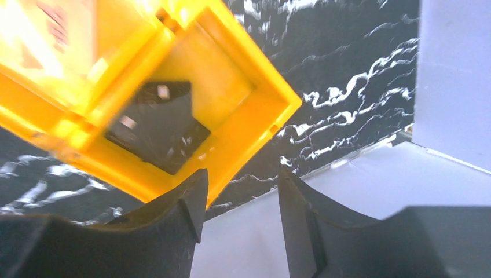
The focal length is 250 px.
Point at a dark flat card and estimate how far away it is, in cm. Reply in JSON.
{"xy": [153, 128], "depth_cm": 25.8}
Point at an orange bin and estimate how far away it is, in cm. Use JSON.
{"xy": [249, 145], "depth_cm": 23.3}
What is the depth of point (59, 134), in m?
0.17
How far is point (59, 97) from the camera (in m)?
0.22
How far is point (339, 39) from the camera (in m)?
0.30
